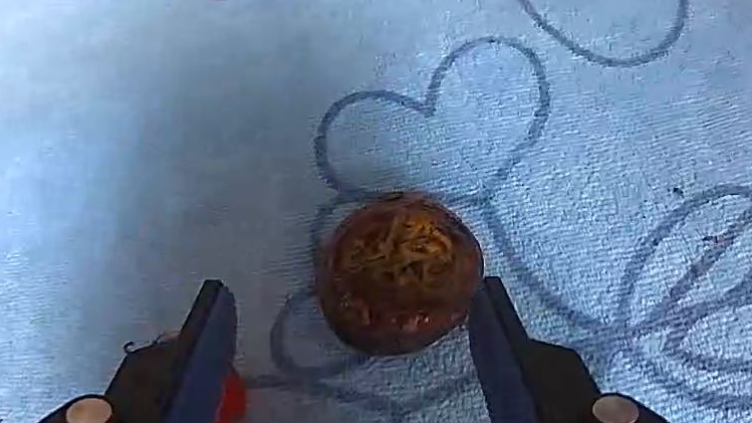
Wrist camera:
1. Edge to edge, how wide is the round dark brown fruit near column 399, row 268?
1.6 in.
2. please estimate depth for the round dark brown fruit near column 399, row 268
5.5 in.
